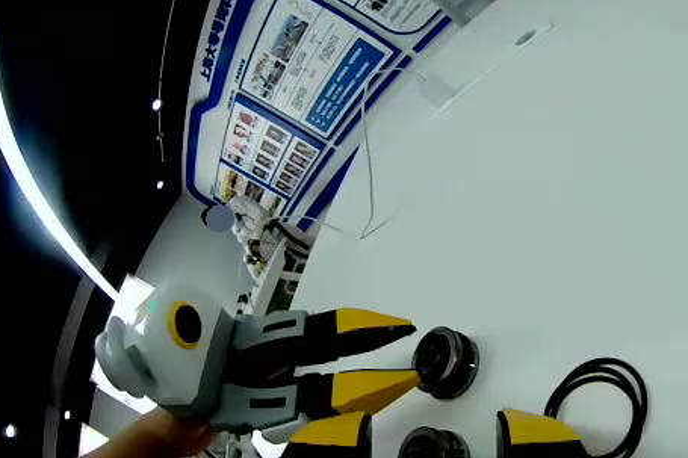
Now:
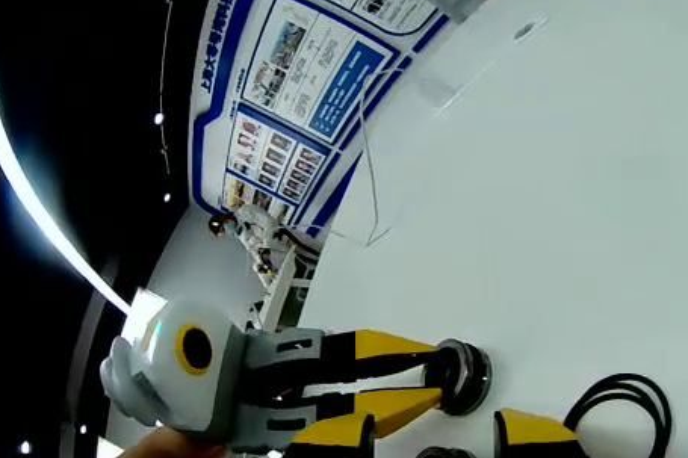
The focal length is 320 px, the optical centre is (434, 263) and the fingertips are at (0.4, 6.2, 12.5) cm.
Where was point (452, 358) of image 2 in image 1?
[443, 345]
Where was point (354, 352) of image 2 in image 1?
[335, 329]
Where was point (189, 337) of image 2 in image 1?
[181, 313]
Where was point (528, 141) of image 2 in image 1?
[524, 143]
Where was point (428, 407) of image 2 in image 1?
[411, 386]
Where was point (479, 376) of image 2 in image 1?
[467, 363]
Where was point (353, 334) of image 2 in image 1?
[334, 312]
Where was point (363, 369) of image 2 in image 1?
[344, 346]
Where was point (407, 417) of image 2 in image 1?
[391, 396]
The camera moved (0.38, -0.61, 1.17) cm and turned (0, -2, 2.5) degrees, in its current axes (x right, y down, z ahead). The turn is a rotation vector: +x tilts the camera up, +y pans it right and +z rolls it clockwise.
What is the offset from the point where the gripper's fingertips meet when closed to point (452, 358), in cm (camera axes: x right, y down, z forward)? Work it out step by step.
Match in image 1: (443, 345)
Lens distortion: too large to triangulate
Estimated depth ≈ 17.1 cm
Right of the camera ≈ 1.0 cm
Down from the camera ≈ 5.3 cm
Offset = (right, down, depth) - fingertips = (1.0, 5.3, 17.1) - (0.4, 6.2, 12.5) = (0.6, -0.9, 4.6) cm
Is that point where the fingertips would close? no
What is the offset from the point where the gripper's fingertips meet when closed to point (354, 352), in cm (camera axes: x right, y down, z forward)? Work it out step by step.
Match in image 1: (335, 329)
Lens distortion: too large to triangulate
Estimated depth ≈ 17.7 cm
Right of the camera ≈ -4.6 cm
Down from the camera ≈ 5.2 cm
Offset = (right, down, depth) - fingertips = (-4.6, 5.2, 17.7) - (0.4, 6.2, 12.5) = (-5.0, -1.0, 5.2) cm
Is that point where the fingertips would close? no
